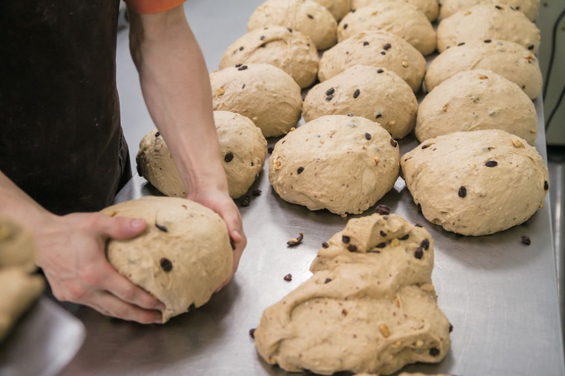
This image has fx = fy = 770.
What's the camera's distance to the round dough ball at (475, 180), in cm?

104.7

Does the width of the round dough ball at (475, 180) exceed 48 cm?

No.

